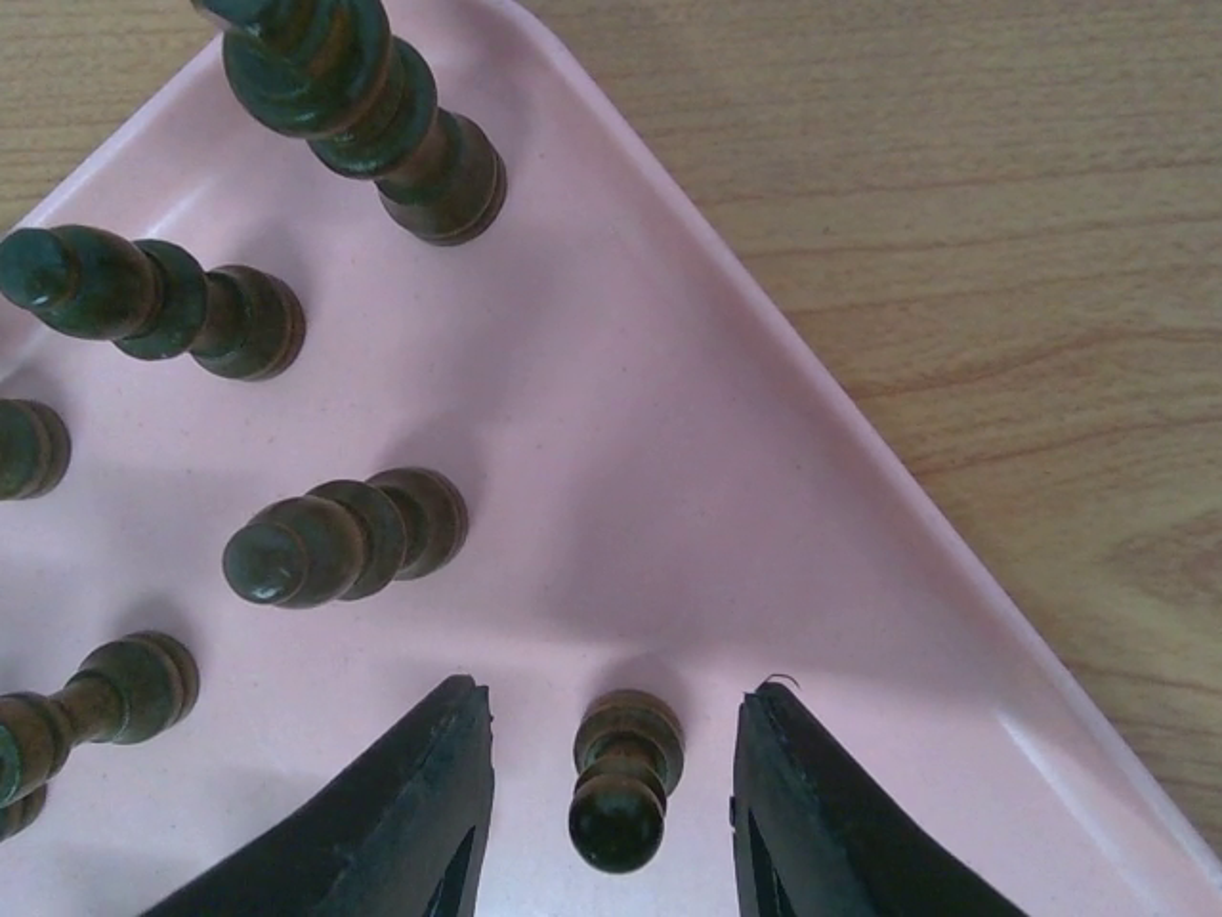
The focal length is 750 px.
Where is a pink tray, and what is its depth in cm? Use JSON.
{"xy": [697, 526], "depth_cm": 11.0}
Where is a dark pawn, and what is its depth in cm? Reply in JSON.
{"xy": [96, 285], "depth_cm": 7.9}
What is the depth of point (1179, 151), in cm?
10.3
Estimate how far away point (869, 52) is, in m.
0.108
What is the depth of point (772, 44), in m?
0.109
